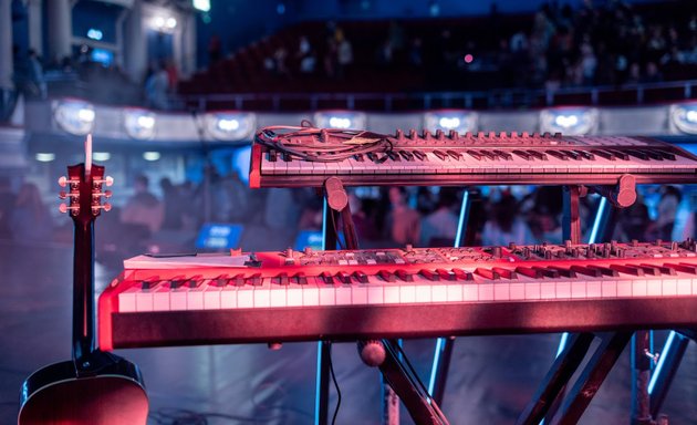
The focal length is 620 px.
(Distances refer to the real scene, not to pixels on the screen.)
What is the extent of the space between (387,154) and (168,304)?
0.89 meters

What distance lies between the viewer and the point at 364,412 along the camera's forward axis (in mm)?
3137

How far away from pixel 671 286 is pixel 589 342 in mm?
318

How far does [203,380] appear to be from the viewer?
359cm

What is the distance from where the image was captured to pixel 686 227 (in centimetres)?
620

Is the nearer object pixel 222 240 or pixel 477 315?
pixel 477 315

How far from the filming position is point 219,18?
1919cm

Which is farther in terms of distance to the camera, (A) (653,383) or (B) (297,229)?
(B) (297,229)

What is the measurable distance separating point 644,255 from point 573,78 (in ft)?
36.6

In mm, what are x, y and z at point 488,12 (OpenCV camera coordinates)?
(4475, -6385, 19953)

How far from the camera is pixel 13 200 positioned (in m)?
9.48

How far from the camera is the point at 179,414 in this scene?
3068 mm

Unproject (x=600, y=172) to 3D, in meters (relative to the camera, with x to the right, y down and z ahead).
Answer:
(0.83, -0.13, 2.05)

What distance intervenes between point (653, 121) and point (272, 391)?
1001 centimetres

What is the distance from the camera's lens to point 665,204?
6805mm

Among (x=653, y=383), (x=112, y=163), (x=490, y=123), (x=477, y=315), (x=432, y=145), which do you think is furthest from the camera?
(x=112, y=163)

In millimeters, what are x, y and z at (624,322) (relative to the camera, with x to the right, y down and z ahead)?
(758, 302, 1713)

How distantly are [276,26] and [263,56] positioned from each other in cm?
441

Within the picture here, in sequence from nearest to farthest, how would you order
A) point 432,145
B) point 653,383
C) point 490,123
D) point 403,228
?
point 432,145 → point 653,383 → point 403,228 → point 490,123

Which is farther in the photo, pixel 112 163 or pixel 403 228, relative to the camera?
pixel 112 163

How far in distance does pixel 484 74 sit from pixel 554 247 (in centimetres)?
1198

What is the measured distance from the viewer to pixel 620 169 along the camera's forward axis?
2047mm

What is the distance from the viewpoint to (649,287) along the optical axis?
5.58 ft
